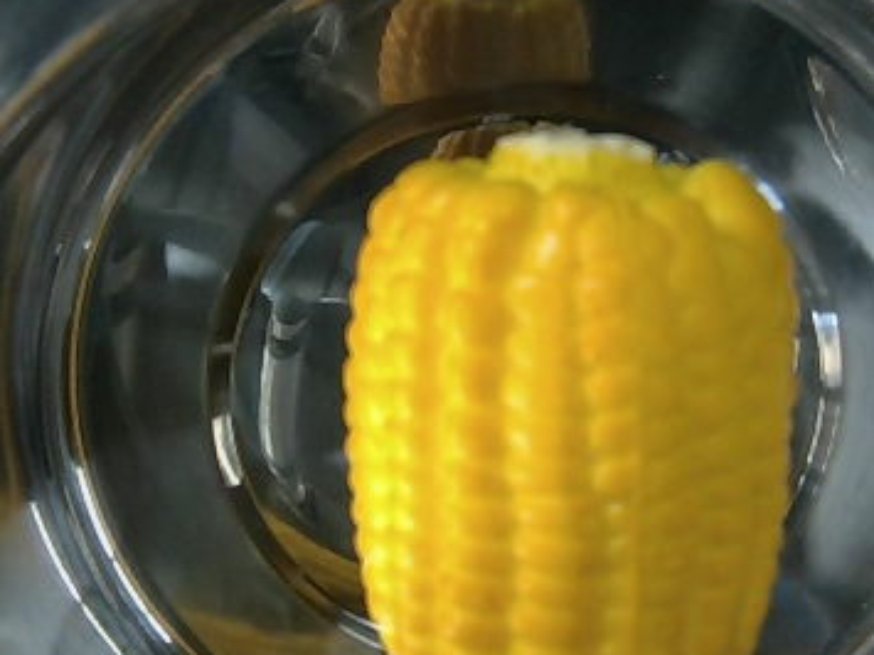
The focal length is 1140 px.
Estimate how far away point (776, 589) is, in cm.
24.5
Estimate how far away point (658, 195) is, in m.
0.120
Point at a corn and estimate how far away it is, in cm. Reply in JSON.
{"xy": [569, 387], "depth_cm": 11.4}
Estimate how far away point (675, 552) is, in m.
0.118
